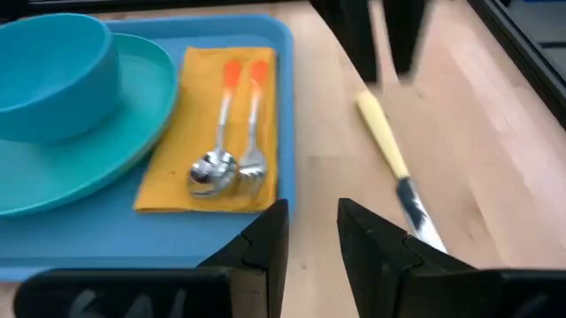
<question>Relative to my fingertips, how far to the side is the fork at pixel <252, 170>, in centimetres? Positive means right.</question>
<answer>-3.9</answer>
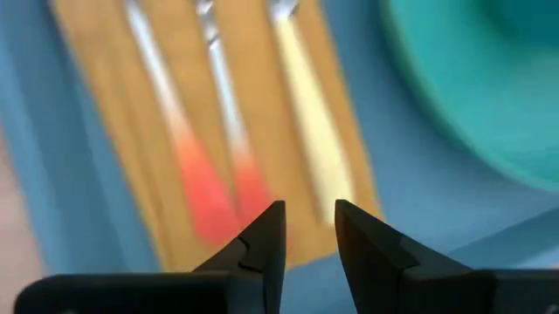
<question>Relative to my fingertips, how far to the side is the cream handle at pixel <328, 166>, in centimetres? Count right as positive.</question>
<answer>1.5</answer>
